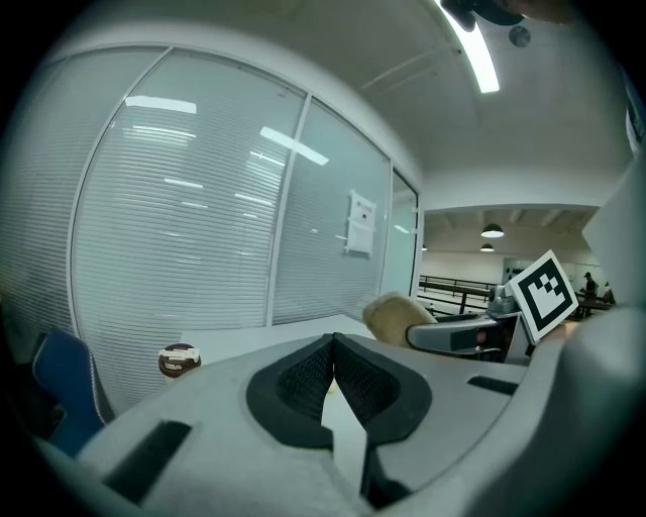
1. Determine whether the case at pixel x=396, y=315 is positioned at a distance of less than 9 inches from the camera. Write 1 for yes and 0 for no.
1
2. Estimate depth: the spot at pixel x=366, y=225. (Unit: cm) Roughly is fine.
About 126 centimeters
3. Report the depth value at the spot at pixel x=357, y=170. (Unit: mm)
About 1171 millimeters
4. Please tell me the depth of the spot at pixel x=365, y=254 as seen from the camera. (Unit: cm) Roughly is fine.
About 129 centimeters
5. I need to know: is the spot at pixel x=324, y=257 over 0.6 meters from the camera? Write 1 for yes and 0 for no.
1
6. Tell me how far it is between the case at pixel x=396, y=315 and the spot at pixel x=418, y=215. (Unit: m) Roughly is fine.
About 2.43 meters
